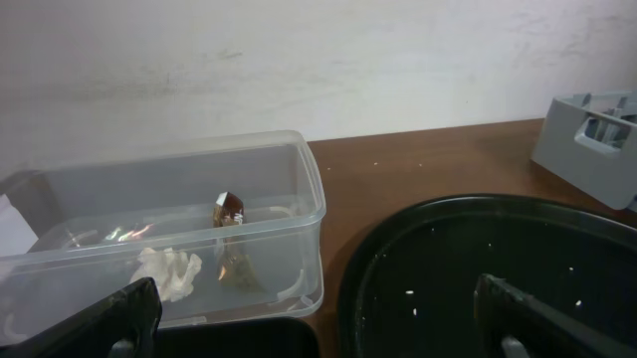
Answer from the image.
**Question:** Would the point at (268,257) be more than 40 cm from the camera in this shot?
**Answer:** no

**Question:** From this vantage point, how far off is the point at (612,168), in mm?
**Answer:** Close to 399 mm.

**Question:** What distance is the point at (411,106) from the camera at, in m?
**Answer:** I'd say 0.631 m.

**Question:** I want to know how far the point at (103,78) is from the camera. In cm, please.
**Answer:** Its depth is about 52.3 cm.

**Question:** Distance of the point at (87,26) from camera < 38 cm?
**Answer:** no

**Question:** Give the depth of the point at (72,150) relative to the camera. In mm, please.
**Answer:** I'd estimate 571 mm.

